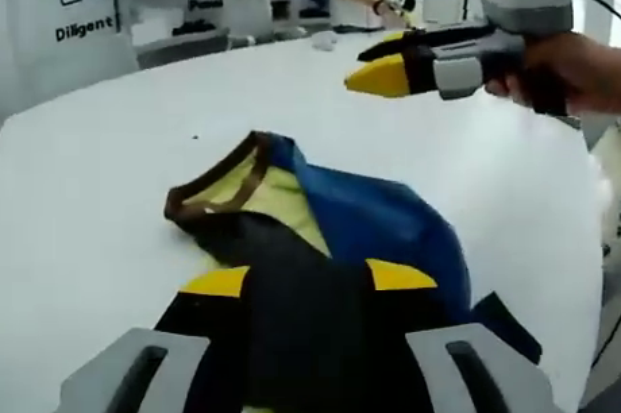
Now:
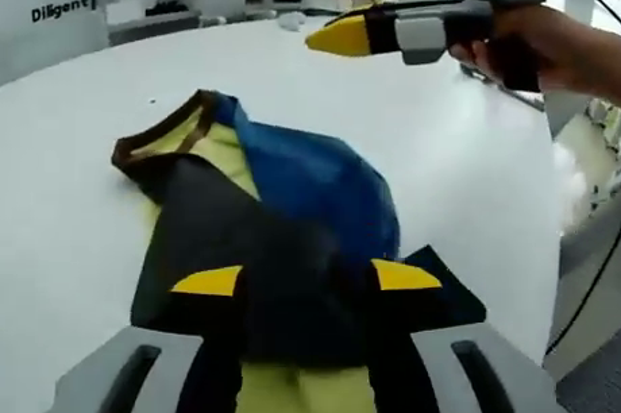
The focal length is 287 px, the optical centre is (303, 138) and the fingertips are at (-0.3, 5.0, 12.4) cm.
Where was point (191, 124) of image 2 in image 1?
[245, 169]
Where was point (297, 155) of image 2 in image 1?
[364, 207]
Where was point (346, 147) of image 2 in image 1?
[412, 194]
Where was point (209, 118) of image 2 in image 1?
[265, 161]
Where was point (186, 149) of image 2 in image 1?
[244, 198]
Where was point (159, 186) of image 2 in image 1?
[221, 243]
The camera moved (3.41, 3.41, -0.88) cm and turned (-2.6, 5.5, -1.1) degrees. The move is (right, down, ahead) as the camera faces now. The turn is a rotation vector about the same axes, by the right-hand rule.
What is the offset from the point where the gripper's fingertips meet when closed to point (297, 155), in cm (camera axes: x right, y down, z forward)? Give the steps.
In image 1: (364, 207)
Lens distortion: small
With the camera's turn undone = (364, 207) rotated by (2.6, -5.5, 1.1) degrees = (334, 193)
Parallax in y = 193 - 155 = 38 px
Pixels from centre = 193 - 138 = 55 px
Depth = (focal length * move down - pixels from centre * move ahead) / parallax = (287 * 3.41 - 55 * (-0.88)) / 38 = (978.67 - (-48.4)) / 38 = 1027.07 / 38 = 27.0 cm
Right of the camera = (x - centre x) * depth / focal length = (297 - 303) * 27.0 / 287 = -0.6 cm
Down from the camera = (y - centre y) * depth / focal length = (155 - 138) * 27.0 / 287 = 1.6 cm
From the fingertips = (right, down, depth) - fingertips = (-0.6, 1.6, 27.0) - (-0.3, 5.0, 12.4) = (-0.3, -3.4, 14.6) cm
If I closed now, would that point be between the fingertips? no
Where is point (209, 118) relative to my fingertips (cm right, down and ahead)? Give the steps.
In image 1: (265, 161)
Lens distortion: small
With the camera's turn undone = (265, 161) rotated by (2.6, -5.5, 1.1) degrees = (236, 147)
Parallax in y = 147 - 118 = 29 px
Pixels from centre = 147 - 138 = 9 px
Depth = (focal length * move down - pixels from centre * move ahead) / parallax = (287 * 3.41 - 9 * (-0.88)) / 29 = (978.67 - (-7.92)) / 29 = 986.59 / 29 = 34.0 cm
Right of the camera ≈ -11.5 cm
Down from the camera ≈ -2.6 cm
From the fingertips = (right, down, depth) - fingertips = (-11.5, -2.6, 34.0) - (-0.3, 5.0, 12.4) = (-11.2, -7.6, 21.6) cm
If I closed now, would that point be between the fingertips? no
